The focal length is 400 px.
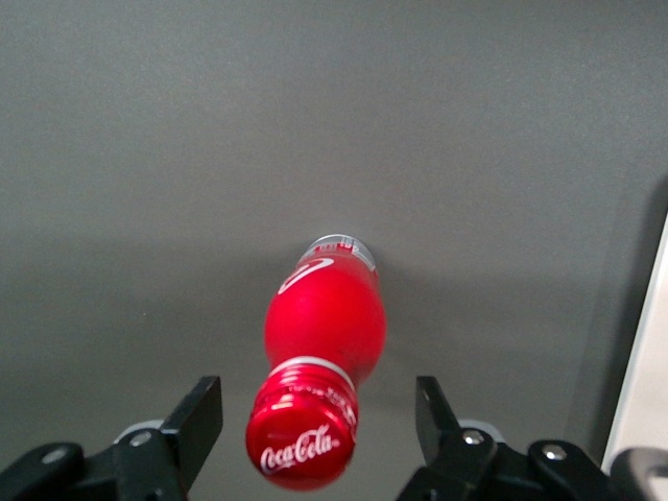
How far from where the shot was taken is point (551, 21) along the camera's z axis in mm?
248

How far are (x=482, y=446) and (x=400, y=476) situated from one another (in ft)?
0.80

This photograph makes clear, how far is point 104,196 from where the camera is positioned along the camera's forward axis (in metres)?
0.27

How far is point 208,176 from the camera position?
269mm

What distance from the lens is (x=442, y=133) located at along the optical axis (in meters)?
0.26

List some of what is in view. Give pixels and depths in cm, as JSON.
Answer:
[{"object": "red cap", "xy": [304, 440], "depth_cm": 9.5}, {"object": "coke bottle", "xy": [324, 328], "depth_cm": 13.4}]

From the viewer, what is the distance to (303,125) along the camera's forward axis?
262mm

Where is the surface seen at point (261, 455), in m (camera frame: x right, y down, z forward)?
(-0.019, 0.049, 0.096)

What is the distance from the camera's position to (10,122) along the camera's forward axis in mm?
264

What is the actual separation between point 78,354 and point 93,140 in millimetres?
155

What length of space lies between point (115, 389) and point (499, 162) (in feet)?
1.05

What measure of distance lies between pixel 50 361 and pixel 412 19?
34.8cm

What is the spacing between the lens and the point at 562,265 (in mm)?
275

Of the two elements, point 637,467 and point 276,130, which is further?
point 637,467

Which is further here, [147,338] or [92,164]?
[147,338]

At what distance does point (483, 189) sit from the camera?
0.876 feet

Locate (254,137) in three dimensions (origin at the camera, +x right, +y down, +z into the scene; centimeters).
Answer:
(-5.6, -7.5, 26.3)
